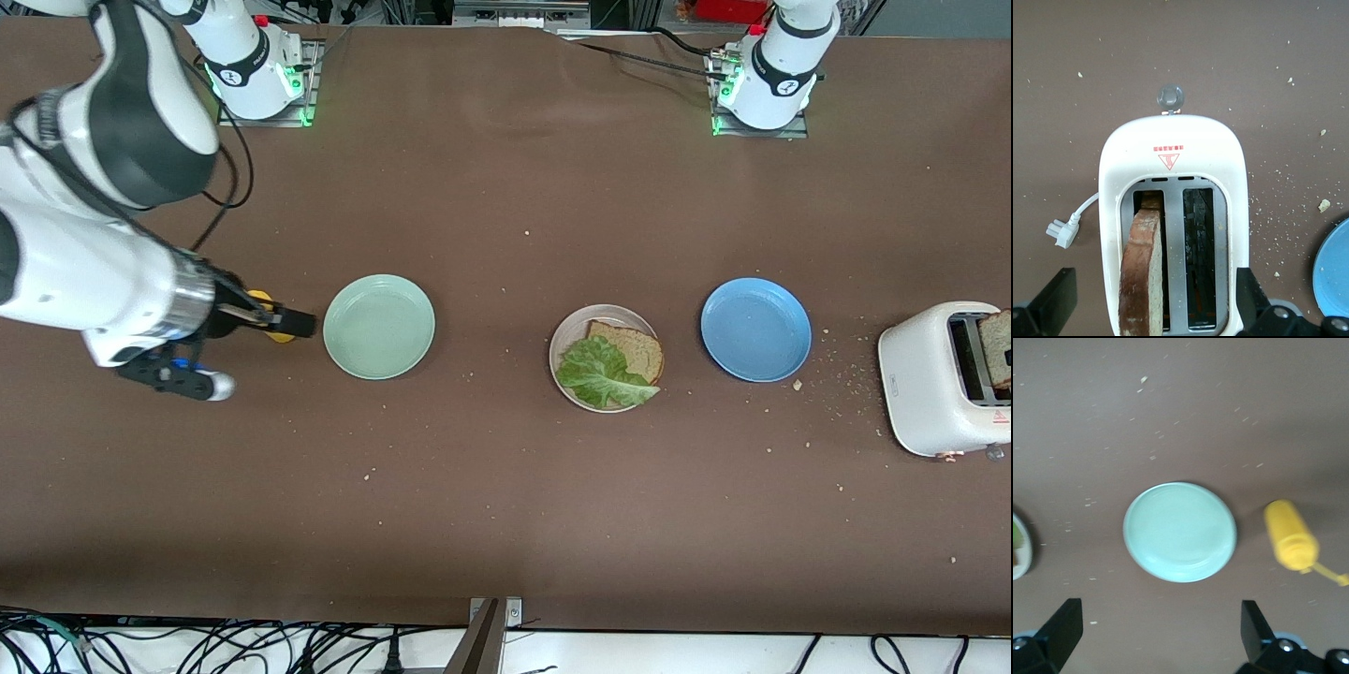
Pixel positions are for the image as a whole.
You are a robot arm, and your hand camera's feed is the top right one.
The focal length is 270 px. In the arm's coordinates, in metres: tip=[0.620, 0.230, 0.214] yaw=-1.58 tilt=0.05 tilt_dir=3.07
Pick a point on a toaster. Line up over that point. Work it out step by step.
Toaster: at (1172, 150)
Going straight down, the gripper lands at: (1160, 253)
Offset right in the image ≈ 0.009 m
Offset up in the image ≈ 0.071 m
Image right, in the arm's axes = (cos(yaw), sin(yaw)) = (cos(-1.58), sin(-1.58)) = (-0.009, -1.000)
Image up, in the arm's axes = (-sin(yaw), cos(yaw)) = (1.000, -0.009)
Move = offset right · image right + offset up · image up = 0.009 · (-0.009, -1.000) + 0.071 · (1.000, -0.009) = (0.071, -0.010) m
New position = tip + move = (0.620, 0.230) + (0.071, -0.010) = (0.691, 0.220) m
Distance to move = √(0.071² + (-0.010)²) = 0.072 m
Lined up before the move (within 0.02 m)? 0.072 ≥ 0.02, so no
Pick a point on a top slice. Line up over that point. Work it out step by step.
Top slice: at (1141, 273)
Going straight down, the gripper lands at: (1160, 253)
Offset right in the image ≈ -0.010 m
Offset up in the image ≈ 0.000 m
Image right, in the arm's axes = (cos(yaw), sin(yaw)) = (cos(-1.58), sin(-1.58)) = (-0.009, -1.000)
Image up, in the arm's axes = (-sin(yaw), cos(yaw)) = (1.000, -0.009)
Move = offset right · image right + offset up · image up = -0.010 · (-0.009, -1.000) + 0.000 · (1.000, -0.009) = (0.000, 0.010) m
New position = tip + move = (0.620, 0.230) + (0.000, 0.010) = (0.620, 0.240) m
Distance to move = √(0.000² + 0.010²) = 0.010 m
Lined up before the move (within 0.02 m)? 0.010 < 0.02, so yes
